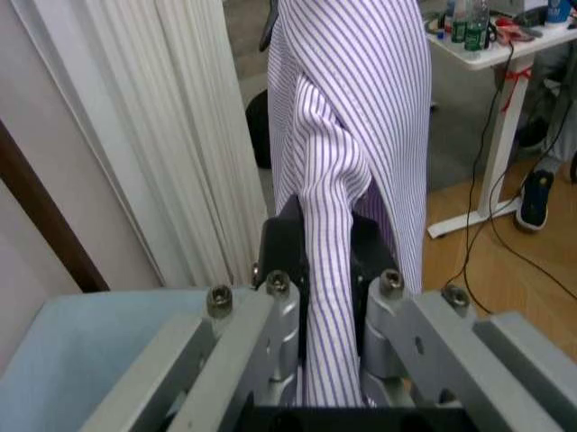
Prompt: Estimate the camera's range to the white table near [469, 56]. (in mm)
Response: 1009

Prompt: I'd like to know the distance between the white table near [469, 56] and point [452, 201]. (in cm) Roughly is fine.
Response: 70

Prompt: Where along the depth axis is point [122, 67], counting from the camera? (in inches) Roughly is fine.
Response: 34

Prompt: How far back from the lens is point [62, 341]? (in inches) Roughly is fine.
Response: 23

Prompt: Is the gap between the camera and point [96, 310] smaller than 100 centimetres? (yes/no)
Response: yes

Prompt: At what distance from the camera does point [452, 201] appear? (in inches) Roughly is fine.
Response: 61

